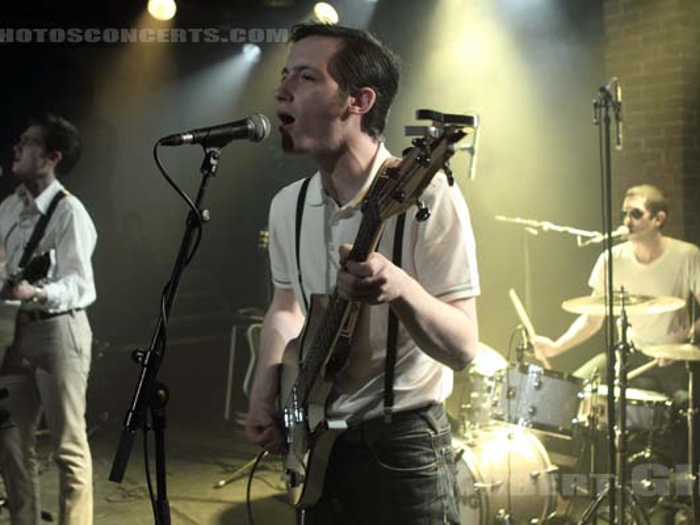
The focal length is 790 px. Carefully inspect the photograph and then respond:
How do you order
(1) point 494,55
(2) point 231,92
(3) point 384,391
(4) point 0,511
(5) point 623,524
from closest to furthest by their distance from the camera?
(3) point 384,391 < (5) point 623,524 < (4) point 0,511 < (1) point 494,55 < (2) point 231,92

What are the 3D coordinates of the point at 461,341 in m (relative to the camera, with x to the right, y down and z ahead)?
(0.26, 0.18, 1.82)

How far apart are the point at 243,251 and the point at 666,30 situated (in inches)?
168

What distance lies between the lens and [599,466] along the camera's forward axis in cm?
473

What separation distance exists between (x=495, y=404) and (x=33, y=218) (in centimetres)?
271

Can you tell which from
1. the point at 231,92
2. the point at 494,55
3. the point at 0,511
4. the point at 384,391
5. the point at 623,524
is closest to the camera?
the point at 384,391

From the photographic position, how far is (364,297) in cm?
160

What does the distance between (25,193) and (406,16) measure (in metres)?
3.38

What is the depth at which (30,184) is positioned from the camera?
164 inches

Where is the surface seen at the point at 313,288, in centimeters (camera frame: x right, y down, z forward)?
(-10, 7, 215)

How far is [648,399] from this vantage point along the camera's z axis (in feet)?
14.0

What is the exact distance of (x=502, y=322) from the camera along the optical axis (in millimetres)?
5980

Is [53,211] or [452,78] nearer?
[53,211]

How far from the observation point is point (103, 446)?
619cm

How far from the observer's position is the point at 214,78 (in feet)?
23.1

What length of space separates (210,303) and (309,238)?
5.73 meters

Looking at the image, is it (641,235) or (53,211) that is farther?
(641,235)

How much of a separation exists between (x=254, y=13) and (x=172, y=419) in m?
3.55

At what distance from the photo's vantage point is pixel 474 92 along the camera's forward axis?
19.8 ft

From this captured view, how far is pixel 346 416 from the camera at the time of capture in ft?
6.42

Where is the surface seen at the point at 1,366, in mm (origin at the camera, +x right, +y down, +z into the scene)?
(-1680, 504, 3807)

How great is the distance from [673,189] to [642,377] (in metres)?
1.27

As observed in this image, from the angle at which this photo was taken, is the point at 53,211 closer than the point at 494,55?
Yes
